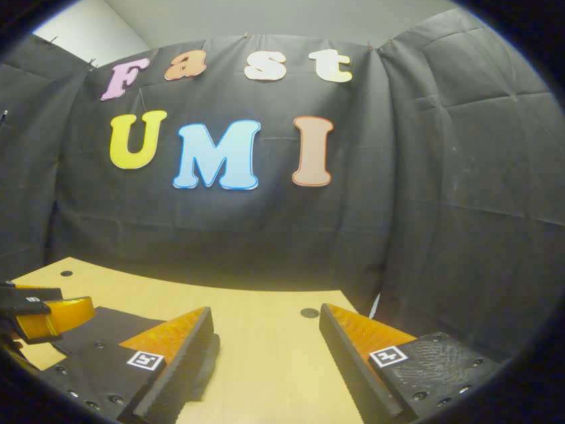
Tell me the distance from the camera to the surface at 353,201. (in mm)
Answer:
891
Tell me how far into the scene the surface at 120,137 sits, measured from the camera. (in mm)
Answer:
774
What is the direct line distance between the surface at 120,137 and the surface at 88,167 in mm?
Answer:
259
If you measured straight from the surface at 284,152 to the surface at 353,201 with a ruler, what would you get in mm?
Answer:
373
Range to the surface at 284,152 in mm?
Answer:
839
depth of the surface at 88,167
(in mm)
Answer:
750
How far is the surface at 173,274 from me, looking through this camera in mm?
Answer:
799
